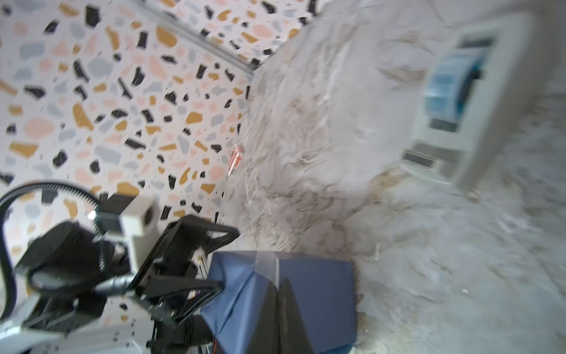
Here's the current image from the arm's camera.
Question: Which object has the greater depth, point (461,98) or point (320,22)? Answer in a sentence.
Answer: Point (320,22) is further.

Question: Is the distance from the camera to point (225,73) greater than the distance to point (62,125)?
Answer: yes

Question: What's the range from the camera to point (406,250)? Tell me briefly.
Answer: 194 millimeters, roughly.

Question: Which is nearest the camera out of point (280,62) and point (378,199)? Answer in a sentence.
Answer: Point (378,199) is closer to the camera.

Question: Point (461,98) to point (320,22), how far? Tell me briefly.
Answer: About 387 millimeters.

